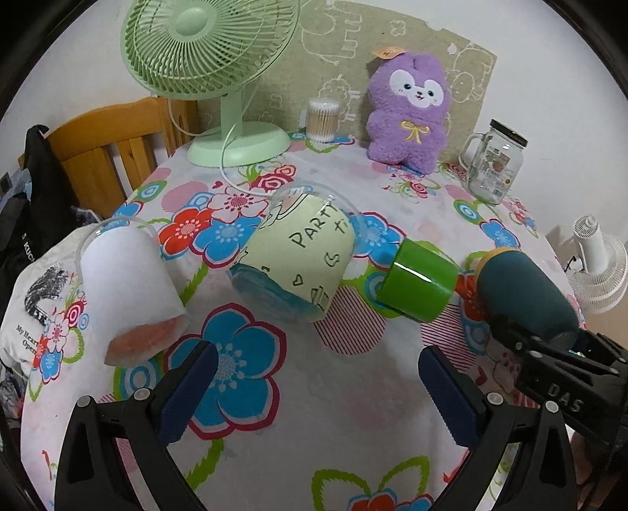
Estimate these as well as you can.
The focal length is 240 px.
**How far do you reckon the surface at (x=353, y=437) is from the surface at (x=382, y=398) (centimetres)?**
3

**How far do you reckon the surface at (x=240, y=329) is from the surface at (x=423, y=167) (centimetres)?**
36

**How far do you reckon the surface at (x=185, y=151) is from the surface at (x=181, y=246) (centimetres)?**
25

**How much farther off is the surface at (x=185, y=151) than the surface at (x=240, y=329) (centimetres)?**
17

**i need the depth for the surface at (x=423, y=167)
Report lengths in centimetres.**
34

